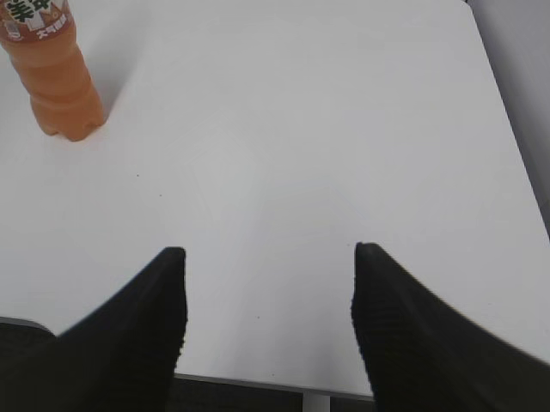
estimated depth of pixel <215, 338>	13 in
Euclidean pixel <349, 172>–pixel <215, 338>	8 in
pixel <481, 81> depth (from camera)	21 in
